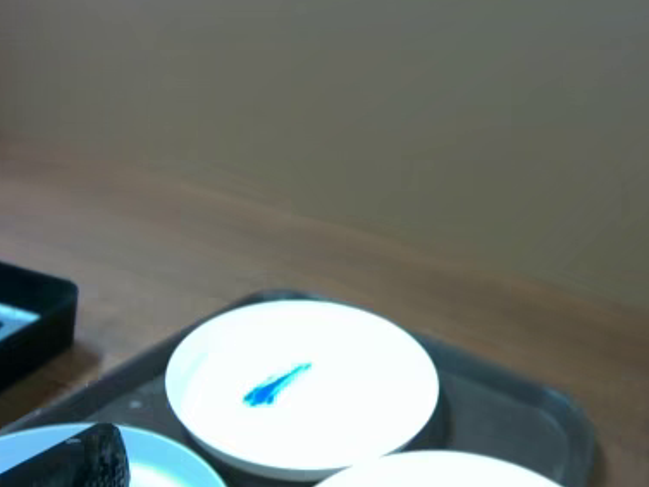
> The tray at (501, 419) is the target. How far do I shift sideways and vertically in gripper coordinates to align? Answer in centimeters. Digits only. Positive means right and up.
7.4, -20.8
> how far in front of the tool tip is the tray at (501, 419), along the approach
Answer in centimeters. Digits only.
24.4
